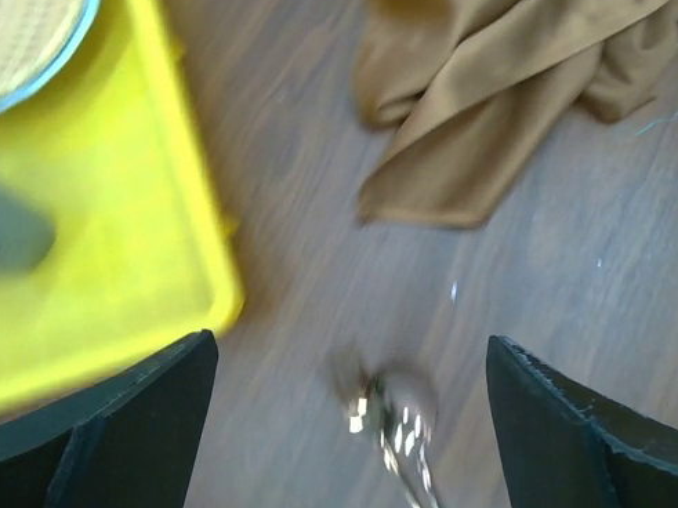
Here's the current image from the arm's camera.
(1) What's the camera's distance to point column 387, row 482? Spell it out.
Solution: Twelve inches.
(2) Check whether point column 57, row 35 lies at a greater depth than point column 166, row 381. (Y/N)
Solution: Y.
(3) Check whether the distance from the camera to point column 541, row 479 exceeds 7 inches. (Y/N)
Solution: N.
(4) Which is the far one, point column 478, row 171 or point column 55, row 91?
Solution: Point column 55, row 91.
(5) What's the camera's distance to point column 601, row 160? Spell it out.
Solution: Thirteen inches.
